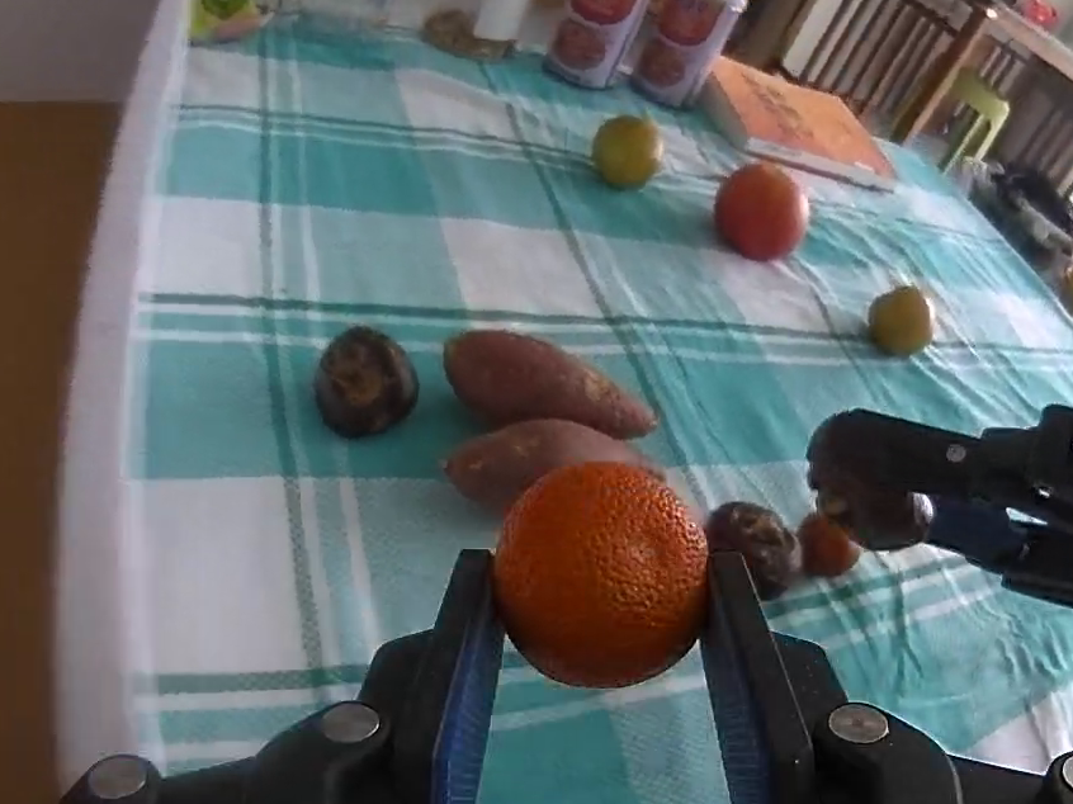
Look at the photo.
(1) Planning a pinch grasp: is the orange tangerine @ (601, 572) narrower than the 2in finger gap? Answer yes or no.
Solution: yes
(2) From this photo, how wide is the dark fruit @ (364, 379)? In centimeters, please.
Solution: 4.2cm
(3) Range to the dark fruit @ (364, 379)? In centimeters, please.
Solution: 29.5cm
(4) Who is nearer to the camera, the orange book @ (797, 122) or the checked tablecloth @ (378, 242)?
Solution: the checked tablecloth
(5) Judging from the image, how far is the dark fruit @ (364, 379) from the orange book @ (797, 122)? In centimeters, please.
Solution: 56.3cm
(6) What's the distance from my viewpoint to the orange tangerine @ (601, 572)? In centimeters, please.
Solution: 10.4cm
